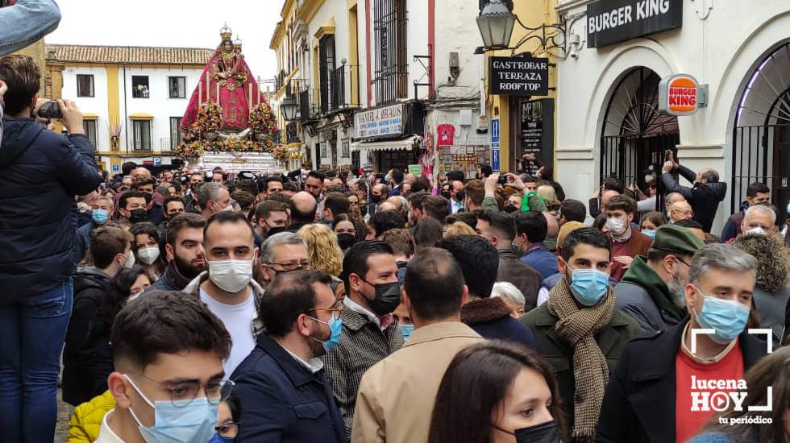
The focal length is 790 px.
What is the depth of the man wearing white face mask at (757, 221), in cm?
641.8
